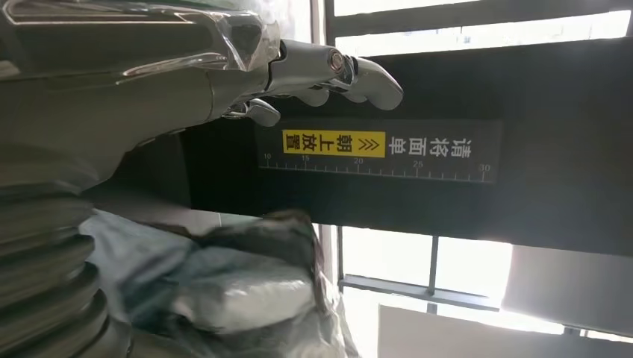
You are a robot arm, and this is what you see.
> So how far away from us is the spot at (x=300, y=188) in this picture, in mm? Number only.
303
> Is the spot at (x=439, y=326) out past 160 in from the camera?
No.
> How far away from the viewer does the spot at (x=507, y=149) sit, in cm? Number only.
23.4
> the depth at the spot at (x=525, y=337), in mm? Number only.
1824
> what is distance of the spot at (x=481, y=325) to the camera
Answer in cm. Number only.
191.8
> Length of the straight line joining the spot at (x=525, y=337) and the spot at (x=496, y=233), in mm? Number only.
2071
